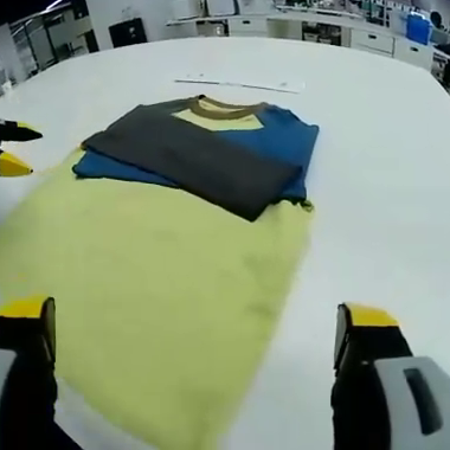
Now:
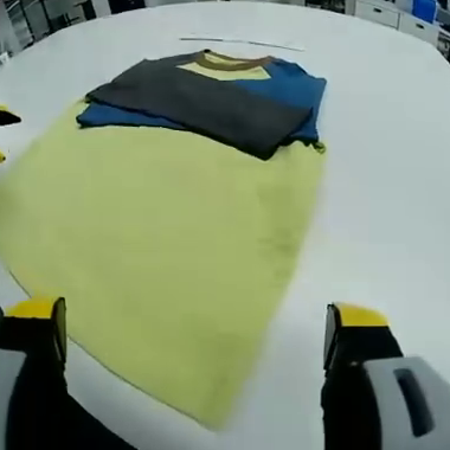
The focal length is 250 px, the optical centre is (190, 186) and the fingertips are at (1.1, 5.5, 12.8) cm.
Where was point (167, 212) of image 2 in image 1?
[156, 274]
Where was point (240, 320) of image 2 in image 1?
[223, 378]
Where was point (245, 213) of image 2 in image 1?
[230, 278]
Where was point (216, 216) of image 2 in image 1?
[202, 280]
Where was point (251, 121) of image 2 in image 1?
[240, 179]
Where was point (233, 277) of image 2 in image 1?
[218, 340]
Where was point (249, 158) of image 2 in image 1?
[236, 219]
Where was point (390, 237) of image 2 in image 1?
[376, 294]
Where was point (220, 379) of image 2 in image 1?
[203, 426]
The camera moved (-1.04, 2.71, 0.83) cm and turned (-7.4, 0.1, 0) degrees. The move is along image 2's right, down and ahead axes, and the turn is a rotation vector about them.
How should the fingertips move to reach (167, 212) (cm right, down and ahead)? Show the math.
Match in image 1: (156, 274)
Lens distortion: too large to triangulate
Depth by eye ≈ 19.6 cm
Right of the camera = (x − centre x) × depth ÷ focal length = (167 − 190) × 19.6 ÷ 250 = -1.8 cm
Down from the camera = (y − centre y) × depth ÷ focal length = (212 − 186) × 19.6 ÷ 250 = 2.0 cm
Offset = (right, down, depth) − fingertips = (-1.8, 2.0, 19.6) − (1.1, 5.5, 12.8) = (-2.9, -3.5, 6.8) cm
Between the fingers? no
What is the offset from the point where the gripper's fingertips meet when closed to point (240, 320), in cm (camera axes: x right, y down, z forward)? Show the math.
Match in image 1: (223, 378)
Lens distortion: noticeable, but triangulation still works here
Without the rotation = (223, 378) rotated by (7.4, -0.1, 0) degrees = (220, 331)
Disparity in x = 220 − 240 = -20 px
Pixels from centre = 220 − 190 = 30 px
Depth = (focal length × move right − pixels from centre × move ahead) ÷ disparity = (250 × (-1.04) − 30 × 0.83) ÷ (-20) = (-260 − 24.9) ÷ (-20) = -284.9 ÷ (-20) = 14.2 cm
Right of the camera ≈ 3.2 cm
Down from the camera ≈ 8.6 cm
Offset = (right, down, depth) − fingertips = (3.2, 8.6, 14.2) − (1.1, 5.5, 12.8) = (2.1, 3.1, 1.4) cm
Between the fingers? no
